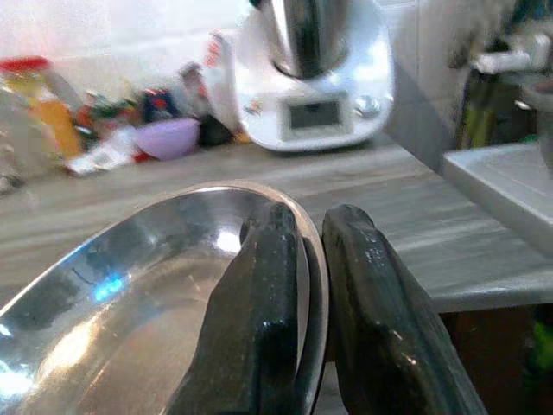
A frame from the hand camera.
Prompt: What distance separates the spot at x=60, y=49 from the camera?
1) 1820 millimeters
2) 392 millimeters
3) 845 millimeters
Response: 3

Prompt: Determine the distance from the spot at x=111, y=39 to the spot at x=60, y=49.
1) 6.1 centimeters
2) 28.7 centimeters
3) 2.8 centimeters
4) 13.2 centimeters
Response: 4

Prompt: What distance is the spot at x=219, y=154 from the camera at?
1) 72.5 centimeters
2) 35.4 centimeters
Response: 1

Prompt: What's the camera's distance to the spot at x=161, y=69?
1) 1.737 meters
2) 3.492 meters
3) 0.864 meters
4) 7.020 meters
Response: 3

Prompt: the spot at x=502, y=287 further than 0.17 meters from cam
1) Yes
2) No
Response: 1

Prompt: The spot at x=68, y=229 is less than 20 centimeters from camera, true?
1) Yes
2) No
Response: 2

